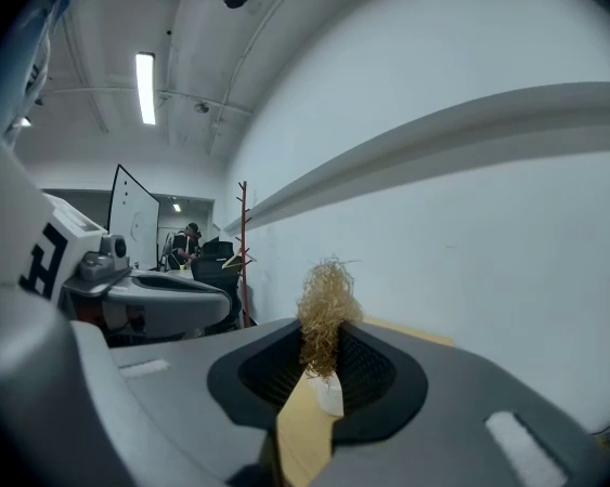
<question>From the camera's point of view, is point (341, 200) more than 20 inches away?</question>
<answer>Yes</answer>
<question>does point (357, 241) sit closer to the lens than point (301, 143) does</question>
<answer>Yes</answer>
<question>If I'm looking through this camera, how far away is point (389, 234) (inches)? No need to be exact.</question>
<answer>24</answer>
